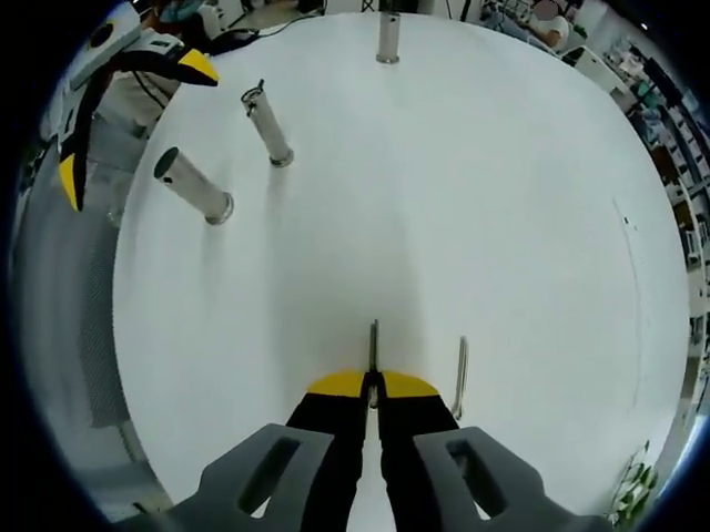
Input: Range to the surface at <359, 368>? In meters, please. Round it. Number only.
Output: 0.12
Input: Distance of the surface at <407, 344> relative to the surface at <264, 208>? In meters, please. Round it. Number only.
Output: 0.12
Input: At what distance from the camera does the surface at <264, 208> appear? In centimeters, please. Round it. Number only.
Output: 14
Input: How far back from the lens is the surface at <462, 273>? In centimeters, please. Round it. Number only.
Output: 13
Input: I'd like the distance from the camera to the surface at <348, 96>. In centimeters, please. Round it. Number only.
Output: 16
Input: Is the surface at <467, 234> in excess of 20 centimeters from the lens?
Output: no
